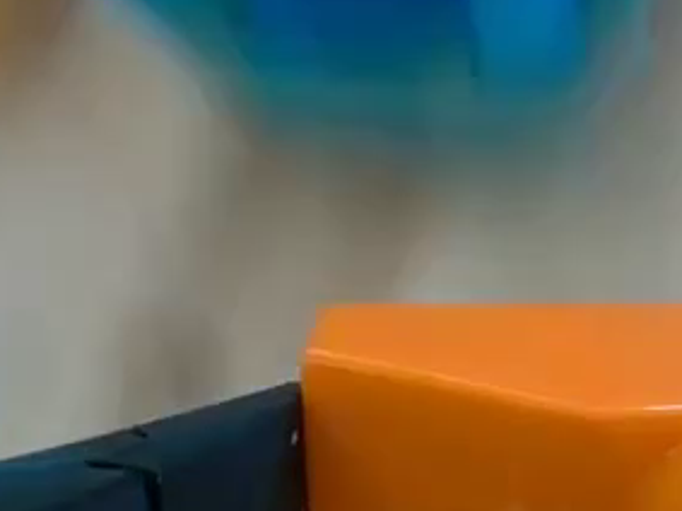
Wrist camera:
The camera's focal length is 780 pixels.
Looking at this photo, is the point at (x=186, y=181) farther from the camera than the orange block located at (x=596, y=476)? Yes
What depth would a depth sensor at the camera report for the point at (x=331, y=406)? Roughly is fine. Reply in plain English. It's 0.09m away.
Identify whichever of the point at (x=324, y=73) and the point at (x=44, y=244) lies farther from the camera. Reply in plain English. the point at (x=44, y=244)
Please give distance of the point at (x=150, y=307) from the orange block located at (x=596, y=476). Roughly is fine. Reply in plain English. About 0.19m apart.
